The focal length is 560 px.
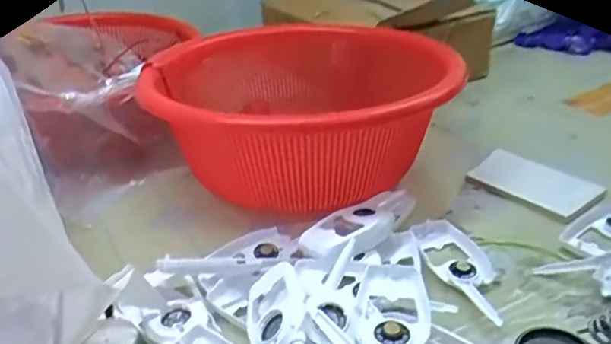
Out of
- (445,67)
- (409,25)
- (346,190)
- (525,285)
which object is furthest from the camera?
(409,25)

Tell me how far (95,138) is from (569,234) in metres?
0.623

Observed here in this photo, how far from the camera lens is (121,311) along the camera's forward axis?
55.2 cm

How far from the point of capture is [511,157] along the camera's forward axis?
2.647ft

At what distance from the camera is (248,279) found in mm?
578

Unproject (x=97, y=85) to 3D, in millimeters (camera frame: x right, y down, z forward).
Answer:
(-291, -121, 780)

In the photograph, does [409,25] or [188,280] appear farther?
[409,25]

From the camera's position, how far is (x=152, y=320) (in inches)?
20.32

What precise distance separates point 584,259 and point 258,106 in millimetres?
597

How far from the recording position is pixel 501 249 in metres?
0.617

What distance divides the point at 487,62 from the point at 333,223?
80.2cm

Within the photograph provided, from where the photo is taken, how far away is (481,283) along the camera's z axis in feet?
1.837

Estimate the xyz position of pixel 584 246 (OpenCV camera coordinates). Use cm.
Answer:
(30.0, 8.0, 60.0)

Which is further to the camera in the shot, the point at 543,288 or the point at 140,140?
the point at 140,140

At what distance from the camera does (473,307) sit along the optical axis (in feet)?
1.782

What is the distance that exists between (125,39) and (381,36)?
43.1 cm

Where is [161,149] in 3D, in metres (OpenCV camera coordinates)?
(-0.214, -0.033, 0.829)

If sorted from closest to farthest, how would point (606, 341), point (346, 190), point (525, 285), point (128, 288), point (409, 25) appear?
point (606, 341), point (128, 288), point (525, 285), point (346, 190), point (409, 25)

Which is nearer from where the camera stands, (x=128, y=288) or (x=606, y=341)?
(x=606, y=341)

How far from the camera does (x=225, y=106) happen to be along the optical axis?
1015 millimetres

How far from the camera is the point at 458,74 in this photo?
76.4cm

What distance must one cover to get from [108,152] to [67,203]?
3.54 inches

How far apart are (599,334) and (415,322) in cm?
14.4
